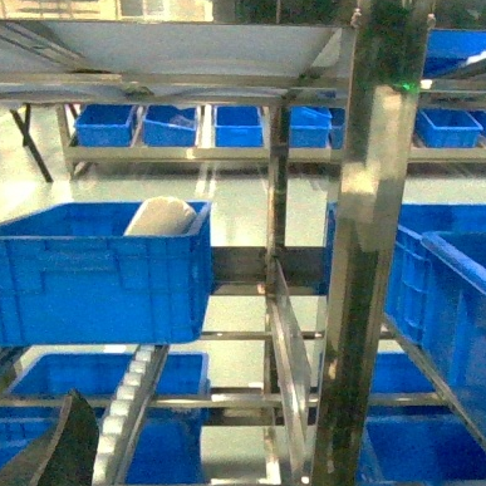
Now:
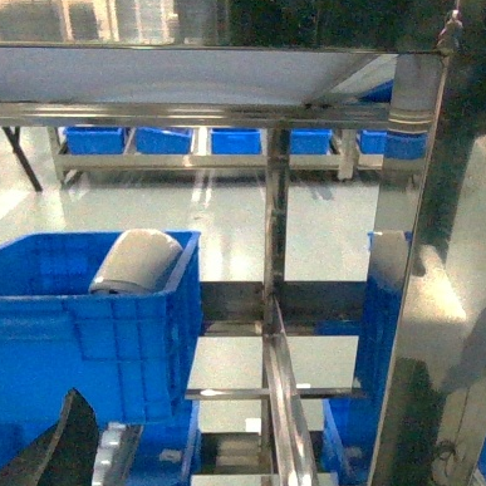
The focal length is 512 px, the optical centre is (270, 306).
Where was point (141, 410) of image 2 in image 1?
[168, 332]
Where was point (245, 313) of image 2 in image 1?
[250, 275]
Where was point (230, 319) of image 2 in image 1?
[237, 281]
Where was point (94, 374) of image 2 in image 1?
[130, 302]
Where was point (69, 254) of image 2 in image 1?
[97, 221]
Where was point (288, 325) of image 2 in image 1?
[288, 283]
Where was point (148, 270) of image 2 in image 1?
[168, 230]
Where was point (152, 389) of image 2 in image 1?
[176, 316]
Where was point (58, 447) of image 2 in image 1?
on the gripper
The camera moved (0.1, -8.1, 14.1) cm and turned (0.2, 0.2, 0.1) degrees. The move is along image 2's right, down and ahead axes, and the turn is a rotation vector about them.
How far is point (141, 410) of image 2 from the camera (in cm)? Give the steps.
Match in image 1: (168, 332)
Lens distortion: small
Without the rotation = (168, 332) rotated by (-0.2, -0.2, -0.1) degrees = (166, 334)
Parallax in y = 334 − 410 = -76 px
Pixels from centre = 334 − 306 = 28 px
Depth = (focal length × move down − pixels from centre × move ahead) / parallax = (512 × (-8.1) − 28 × 14.1) / (-76) = (-4147.2 − 394.8) / (-76) = -4542 / (-76) = 59.8 cm
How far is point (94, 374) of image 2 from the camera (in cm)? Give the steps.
Match in image 1: (130, 302)
Lens distortion: small
Without the rotation = (130, 302) rotated by (-0.2, -0.2, -0.1) degrees = (128, 304)
Parallax in y = 304 − 374 = -70 px
Pixels from centre = 304 − 306 = -2 px
Depth = (focal length × move down − pixels from centre × move ahead) / parallax = (512 × (-8.1) − (-2) × 14.1) / (-70) = (-4147.2 − (-28.2)) / (-70) = -4119 / (-70) = 58.8 cm
